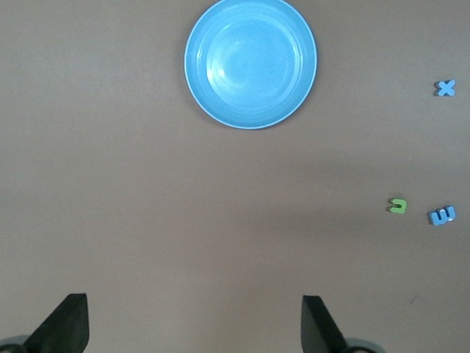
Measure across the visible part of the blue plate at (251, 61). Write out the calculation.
True size ≈ 20.2 cm
Opposite edges: (183, 60), (317, 60)
Size in pixels = 317 − 183 = 134 px
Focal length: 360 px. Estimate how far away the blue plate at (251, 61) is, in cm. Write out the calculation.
Distance from the camera = focal length × true size ÷ size in pixels = 360 × 20.2 ÷ 134 = 54.3 cm
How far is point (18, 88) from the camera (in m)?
0.589
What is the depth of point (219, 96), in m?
0.573
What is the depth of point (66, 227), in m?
0.628
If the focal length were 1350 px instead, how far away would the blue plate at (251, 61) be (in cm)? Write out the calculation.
Distance from the camera = focal length × true size ÷ size in pixels = 1350 × 20.2 ÷ 134 = 203.5 cm
